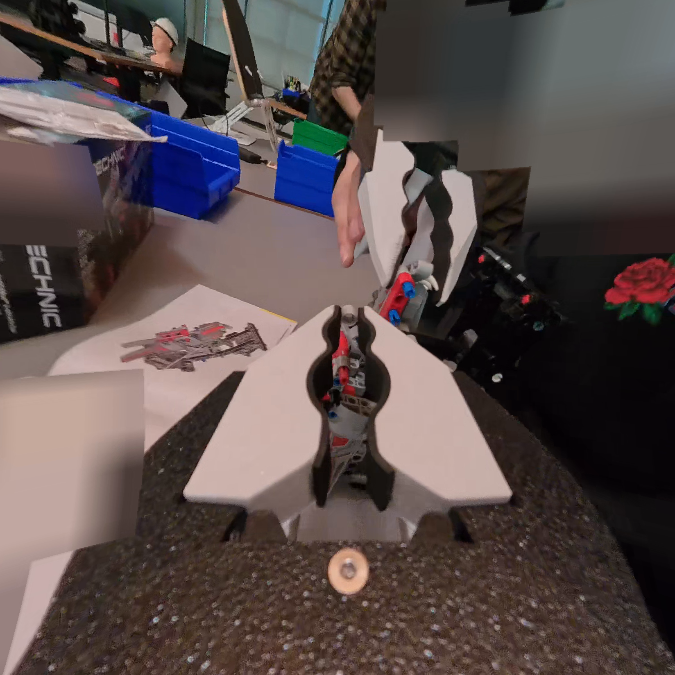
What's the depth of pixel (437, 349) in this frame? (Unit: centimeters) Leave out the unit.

19

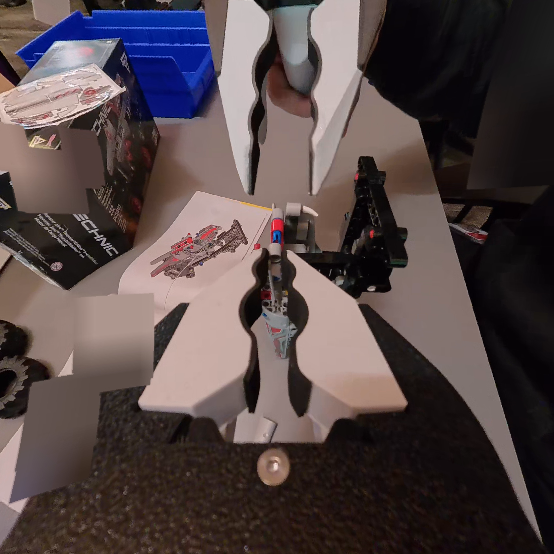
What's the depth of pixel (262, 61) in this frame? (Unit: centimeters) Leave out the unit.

15

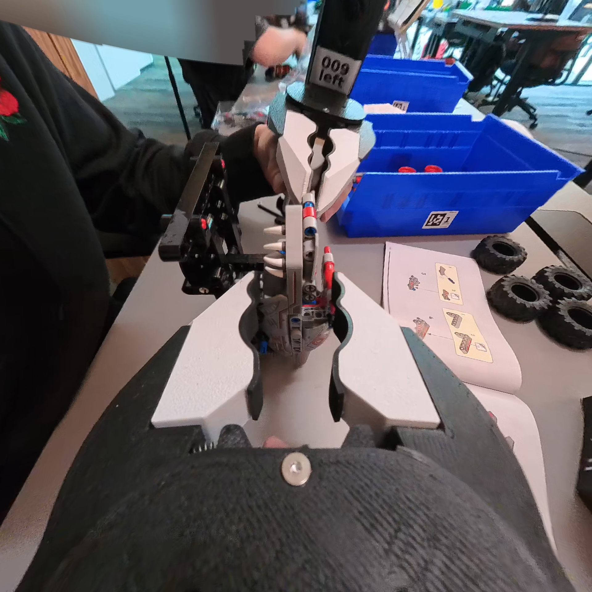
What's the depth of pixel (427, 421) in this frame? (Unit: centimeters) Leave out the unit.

6

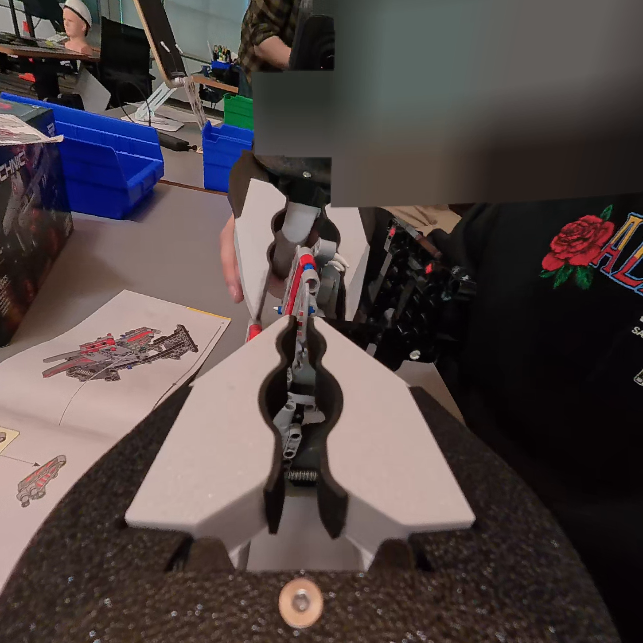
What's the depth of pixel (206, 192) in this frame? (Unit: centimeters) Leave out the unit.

76

